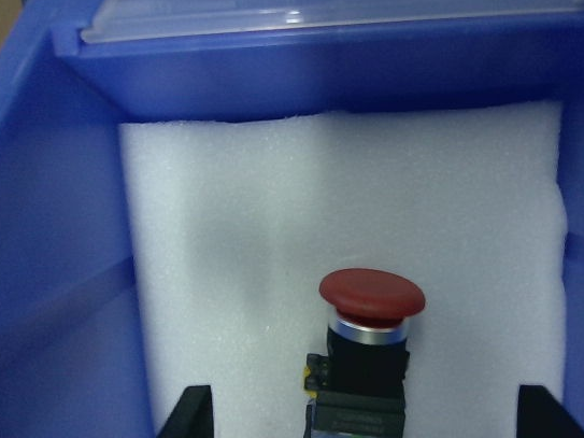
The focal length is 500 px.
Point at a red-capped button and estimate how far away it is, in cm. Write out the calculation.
Location: (369, 297)
Edges: (320, 290), (424, 305)
Span in pixels = √((424 − 320)² + (305 − 290)²) = 105 px
Physical span ≈ 3.5 cm
Depth = focal length × physical span / span in pixels = 500 × 3.5 / 105 = 16.7 cm
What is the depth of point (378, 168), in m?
0.19
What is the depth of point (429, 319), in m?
0.19
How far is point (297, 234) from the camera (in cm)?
19.1
